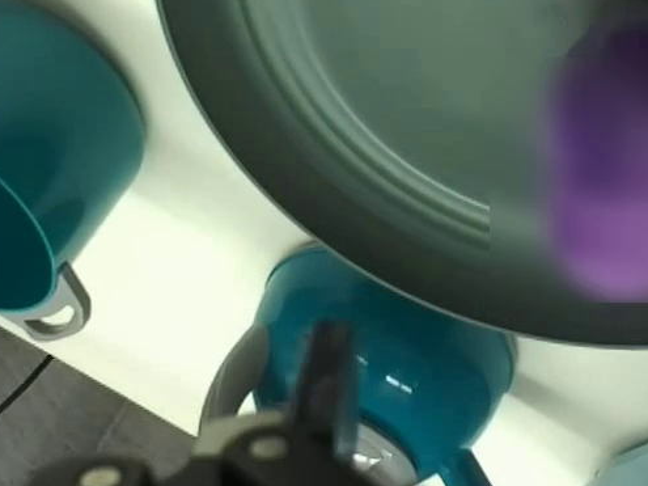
[request] Is point x=625, y=336 at less than 20 centimetres from the camera?
[reply] no
[request] What's the spatial distance between point x=625, y=336 and point x=104, y=191? Measure in cm. Answer in a sentence.
[reply] The distance of point x=625, y=336 from point x=104, y=191 is about 22.1 centimetres.
[request] Can you tell me whether point x=461, y=455 or point x=289, y=185 is closer to the camera? Answer in a sentence.
[reply] Comparing point x=461, y=455 and point x=289, y=185, the smaller distance from the camera belongs to point x=289, y=185.
[request] does point x=367, y=467 sit further than 80 centimetres away from the lens
[reply] no
[request] Checking: how far is point x=104, y=191 from my camera right now? Measure in cm. Answer in a sentence.
[reply] The image puts point x=104, y=191 at a depth of 41.4 centimetres.
[request] Could you work out the distance between point x=461, y=455 and point x=289, y=185? Measure in cm. Answer in a sentence.
[reply] The direct distance between point x=461, y=455 and point x=289, y=185 works out to 15.5 centimetres.
